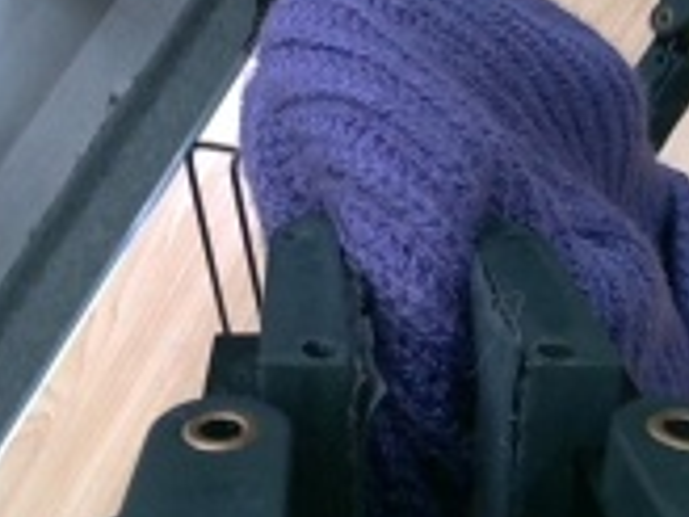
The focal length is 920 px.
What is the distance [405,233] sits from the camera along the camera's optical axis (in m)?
0.10

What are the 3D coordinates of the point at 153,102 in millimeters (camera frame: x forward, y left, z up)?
(1587, 337, 274)

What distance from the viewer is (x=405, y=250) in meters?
0.10

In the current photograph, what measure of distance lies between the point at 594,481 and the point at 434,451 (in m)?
0.02

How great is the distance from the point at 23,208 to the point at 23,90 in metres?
0.30

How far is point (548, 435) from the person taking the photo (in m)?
0.08

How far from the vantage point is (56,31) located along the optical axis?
1.81 meters

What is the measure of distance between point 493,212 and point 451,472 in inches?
1.19

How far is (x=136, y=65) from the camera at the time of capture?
1.66m

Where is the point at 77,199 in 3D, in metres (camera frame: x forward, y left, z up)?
(1.534, 0.455, 0.101)

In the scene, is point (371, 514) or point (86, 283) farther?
point (86, 283)

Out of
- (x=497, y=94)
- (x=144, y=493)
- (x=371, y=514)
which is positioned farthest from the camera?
(x=497, y=94)

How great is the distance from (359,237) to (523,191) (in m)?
0.02

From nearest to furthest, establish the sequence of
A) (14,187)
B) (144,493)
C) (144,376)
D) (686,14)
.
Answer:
(144,493) → (686,14) → (144,376) → (14,187)

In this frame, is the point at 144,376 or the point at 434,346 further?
the point at 144,376

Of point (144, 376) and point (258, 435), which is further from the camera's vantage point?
point (144, 376)

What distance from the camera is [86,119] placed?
1.63 meters

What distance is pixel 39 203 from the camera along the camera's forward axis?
1567 mm

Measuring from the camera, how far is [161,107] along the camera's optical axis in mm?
1574

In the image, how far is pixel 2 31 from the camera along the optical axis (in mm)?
1889

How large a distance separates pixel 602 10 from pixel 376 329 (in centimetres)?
52.3

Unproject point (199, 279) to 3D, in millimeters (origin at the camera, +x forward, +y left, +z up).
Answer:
(583, 93, -13)

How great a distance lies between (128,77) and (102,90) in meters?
0.05
